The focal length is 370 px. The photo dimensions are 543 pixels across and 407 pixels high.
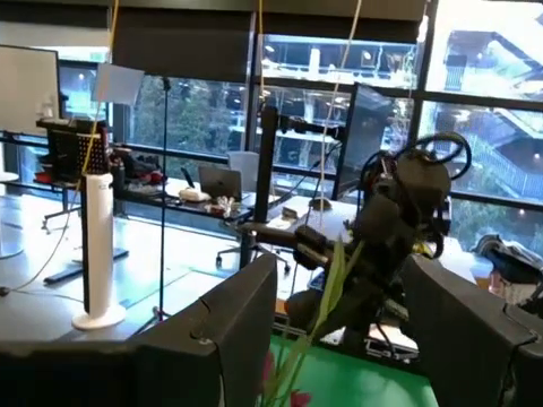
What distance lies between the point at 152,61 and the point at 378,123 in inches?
113.45

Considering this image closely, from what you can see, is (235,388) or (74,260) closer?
(235,388)

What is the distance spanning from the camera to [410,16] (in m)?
2.938

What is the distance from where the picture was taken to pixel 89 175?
2.167 metres

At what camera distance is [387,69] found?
3201 mm

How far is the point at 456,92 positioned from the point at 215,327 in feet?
11.721

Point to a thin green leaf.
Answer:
(330,283)

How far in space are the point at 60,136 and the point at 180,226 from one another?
5.342 feet

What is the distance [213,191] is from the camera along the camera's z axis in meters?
2.547

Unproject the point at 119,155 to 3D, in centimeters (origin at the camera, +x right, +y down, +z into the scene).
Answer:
(-98.2, -31.2, 249.6)

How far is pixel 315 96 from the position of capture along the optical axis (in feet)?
11.063

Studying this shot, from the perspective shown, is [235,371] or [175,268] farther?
[175,268]

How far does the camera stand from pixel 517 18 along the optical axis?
2.829 meters

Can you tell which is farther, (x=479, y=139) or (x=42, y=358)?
(x=479, y=139)

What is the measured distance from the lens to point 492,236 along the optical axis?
10.246 ft

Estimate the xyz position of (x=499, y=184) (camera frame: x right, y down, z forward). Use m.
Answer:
(2.069, -0.170, 3.114)

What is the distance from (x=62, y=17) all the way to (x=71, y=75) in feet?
1.716

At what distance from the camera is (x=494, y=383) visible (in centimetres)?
5.8
